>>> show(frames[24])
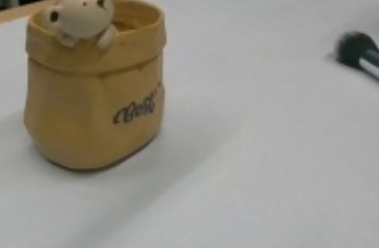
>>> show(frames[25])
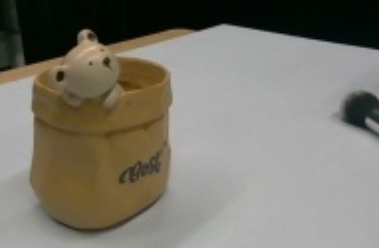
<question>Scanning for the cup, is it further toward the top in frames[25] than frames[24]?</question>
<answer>no</answer>
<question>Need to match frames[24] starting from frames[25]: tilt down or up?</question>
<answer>down</answer>
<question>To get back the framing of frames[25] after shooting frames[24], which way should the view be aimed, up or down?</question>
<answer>up</answer>
